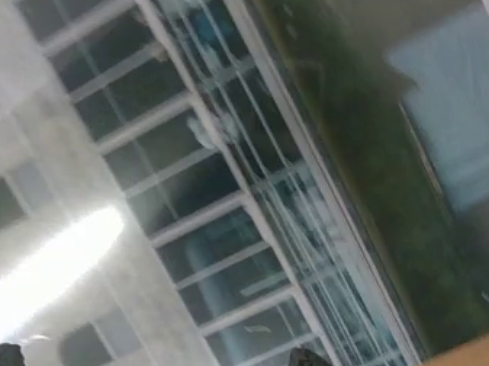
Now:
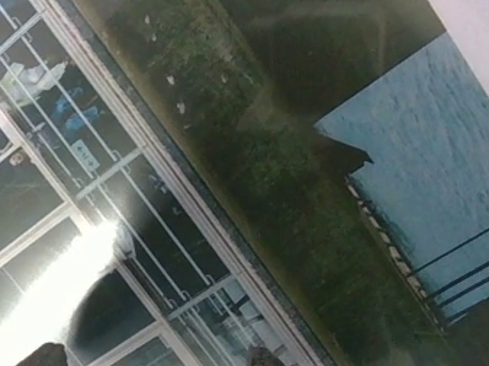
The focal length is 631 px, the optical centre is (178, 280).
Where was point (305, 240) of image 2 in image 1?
[362, 141]
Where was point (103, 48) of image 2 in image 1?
out of view
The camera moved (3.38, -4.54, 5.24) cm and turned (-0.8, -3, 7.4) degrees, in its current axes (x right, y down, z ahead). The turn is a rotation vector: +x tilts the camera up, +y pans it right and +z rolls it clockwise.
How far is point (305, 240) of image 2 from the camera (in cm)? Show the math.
In image 1: (362, 141)
Lens distortion: small
With the camera's turn undone = (362, 141) rotated by (0.8, 3, -7.4) degrees = (378, 104)
Disparity in y = 104 - 240 = -136 px
Pixels from centre = 104 - 280 = -176 px
Depth = (focal length × move down - pixels from centre × move ahead) / disparity = (631 × (-4.54) - (-176) × 5.24) / (-136) = (-2864.74 - (-922.24)) / (-136) = -1942.5 / (-136) = 14.3 cm
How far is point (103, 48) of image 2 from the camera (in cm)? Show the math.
In image 1: out of view, so can't triangulate
Depth by eye ≈ 13.8 cm
